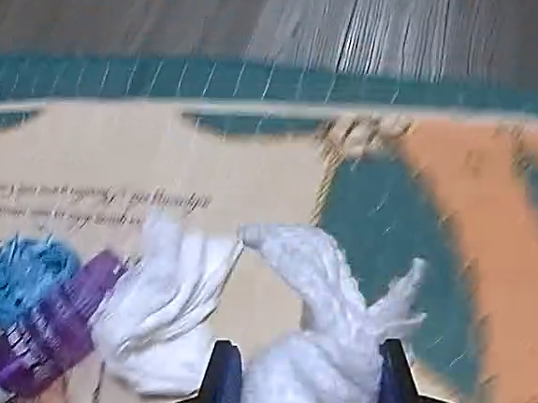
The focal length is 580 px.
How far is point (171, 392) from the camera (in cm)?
25.9
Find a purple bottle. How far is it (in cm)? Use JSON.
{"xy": [47, 342], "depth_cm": 25.5}
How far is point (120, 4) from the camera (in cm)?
77.0
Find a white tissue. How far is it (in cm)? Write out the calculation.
Position in the image: (152, 334)
Edge pixels: (112, 289), (209, 324)
Size in the image = sqrt((209 - 112)**2 + (324 - 289)**2) = 103 px
Actual size ~ 5.1 cm
Distance = focal length * actual size / size in the image = 580 * 5.1 / 103 = 28.7 cm
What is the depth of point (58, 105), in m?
0.357
